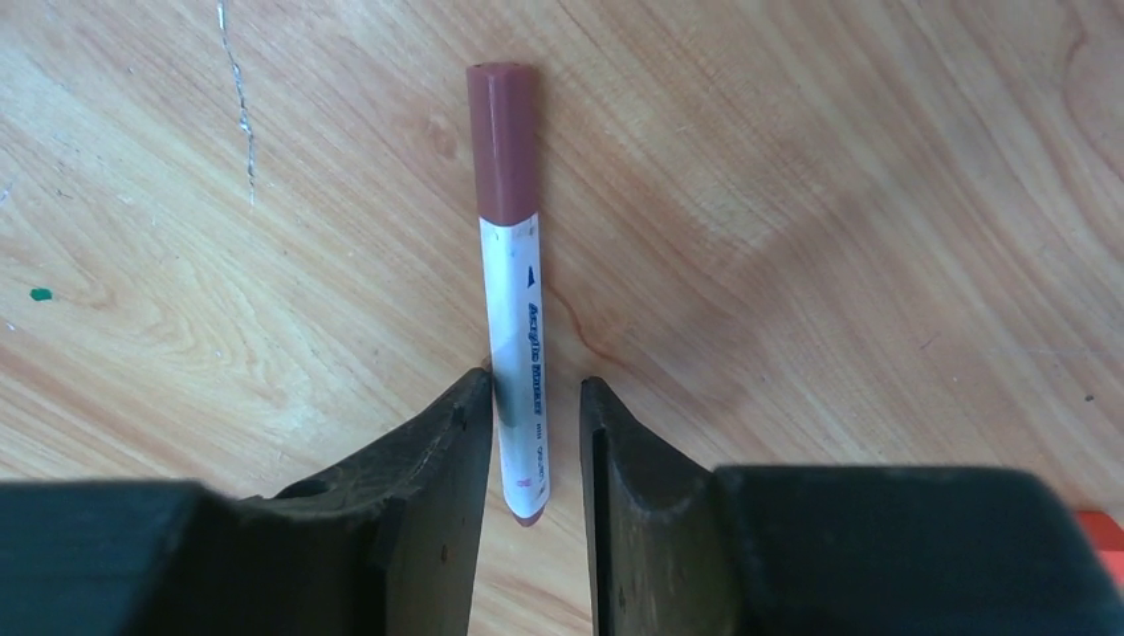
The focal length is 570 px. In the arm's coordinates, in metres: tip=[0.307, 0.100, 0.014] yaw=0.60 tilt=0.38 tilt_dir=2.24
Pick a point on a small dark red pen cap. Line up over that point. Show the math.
Small dark red pen cap: pixel (501, 80)
Where the gripper would land: (533, 383)
Error right in the image: about -0.003 m
Error up in the image: about 0.075 m
Image right, in the arm's axes = (cos(yaw), sin(yaw)) = (cos(0.60), sin(0.60)) = (0.825, 0.565)
Image up, in the arm's axes = (-sin(yaw), cos(yaw)) = (-0.565, 0.825)
Move = error right * image right + error up * image up = -0.003 * (0.825, 0.565) + 0.075 * (-0.565, 0.825) = (-0.045, 0.060) m
Goal = tip + move = (0.307, 0.100) + (-0.045, 0.060) = (0.262, 0.160) m
Length of the move = sqrt((-0.045)^2 + 0.060^2) = 0.075 m
Lined up before moving (within 0.02 m)? 0.075 >= 0.02, so no
